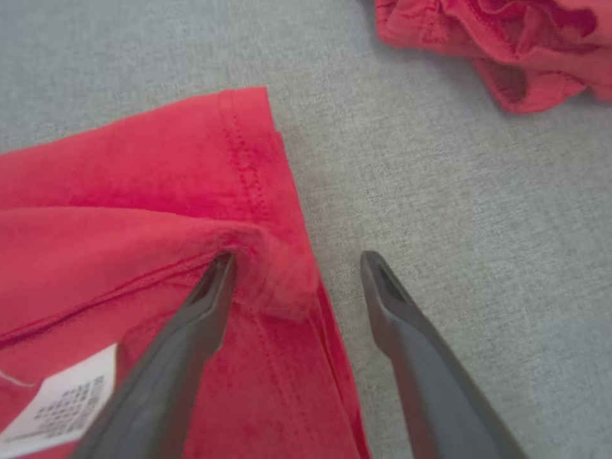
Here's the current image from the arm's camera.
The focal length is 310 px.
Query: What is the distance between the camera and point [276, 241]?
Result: ~109 millimetres
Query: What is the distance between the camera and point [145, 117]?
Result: ~128 millimetres
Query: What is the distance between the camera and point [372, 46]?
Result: ~158 millimetres
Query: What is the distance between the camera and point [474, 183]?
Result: ~133 millimetres
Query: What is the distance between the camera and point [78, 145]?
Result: ~127 millimetres
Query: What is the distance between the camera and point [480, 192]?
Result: ~132 millimetres
